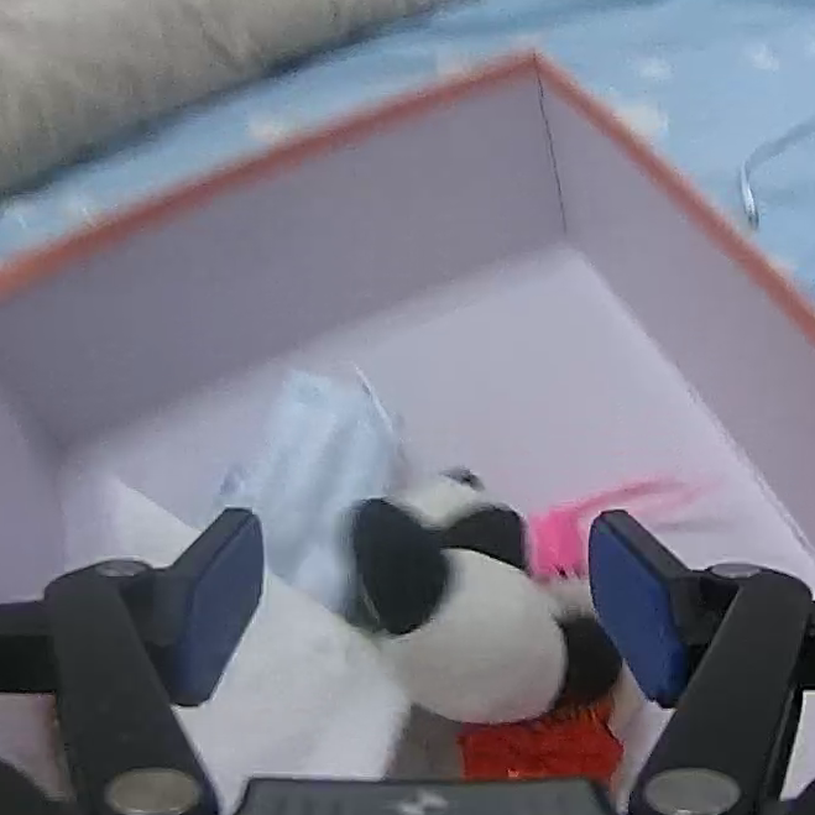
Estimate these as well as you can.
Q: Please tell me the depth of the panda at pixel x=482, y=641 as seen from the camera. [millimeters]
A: 247 mm
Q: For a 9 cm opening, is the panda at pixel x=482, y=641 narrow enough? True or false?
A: true
